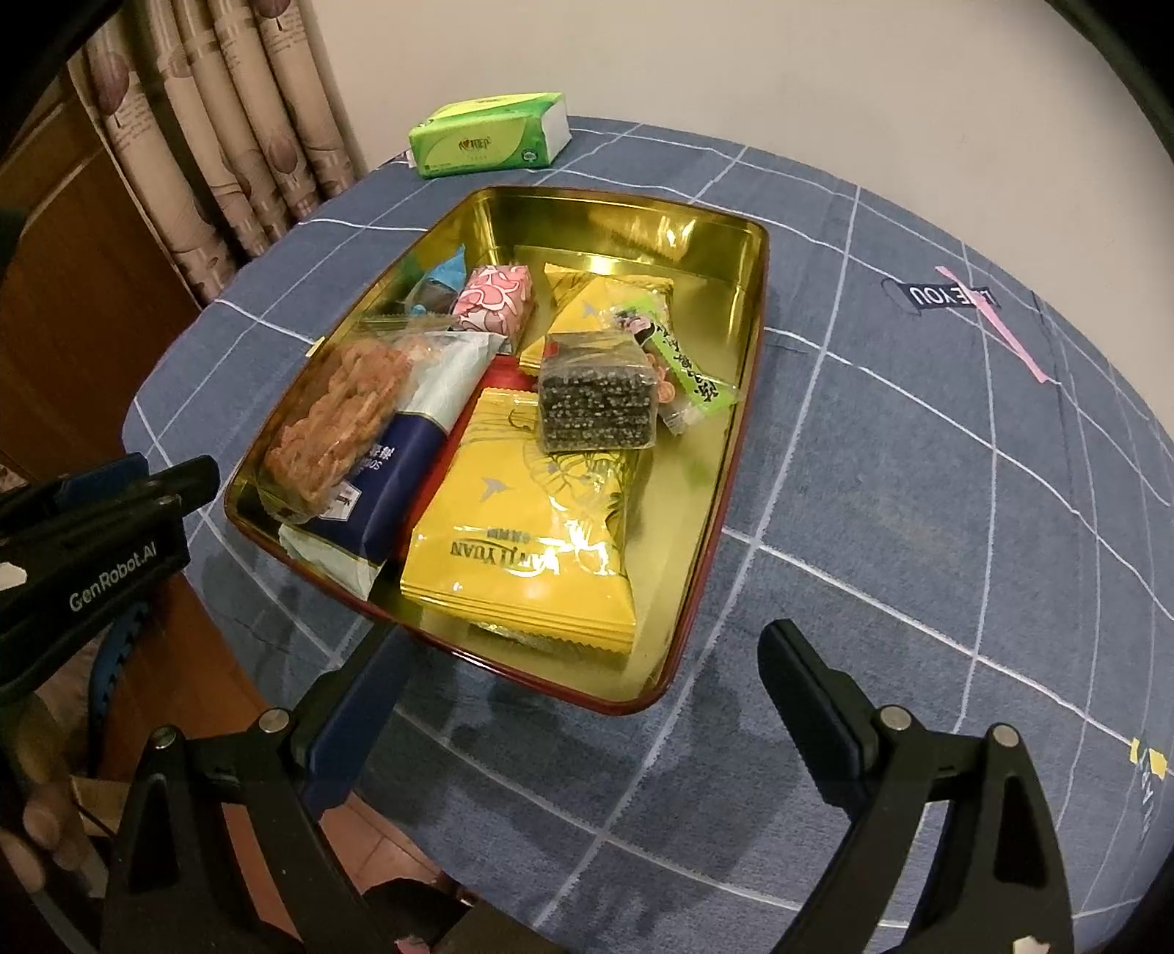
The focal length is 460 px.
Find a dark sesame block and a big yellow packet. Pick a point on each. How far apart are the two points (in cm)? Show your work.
Dark sesame block: pixel (599, 401), depth ~ 13.8 cm
Big yellow packet: pixel (525, 529), depth ~ 13.6 cm
Offset in the image plane ~ 4.5 cm
Depth offset = 13.8 - 13.6 = 0.2 cm
Straight-line distance = sqrt(offset in the image plane**2 + depth offset**2) = sqrt(4.5**2 + 0.2**2) = 4.5 cm
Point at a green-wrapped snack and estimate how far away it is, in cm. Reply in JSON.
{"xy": [687, 368], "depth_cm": 17.1}
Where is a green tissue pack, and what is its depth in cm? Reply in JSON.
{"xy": [489, 136], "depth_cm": 30.7}
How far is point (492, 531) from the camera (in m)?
0.136
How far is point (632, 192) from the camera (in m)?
0.303
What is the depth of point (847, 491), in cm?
18.1
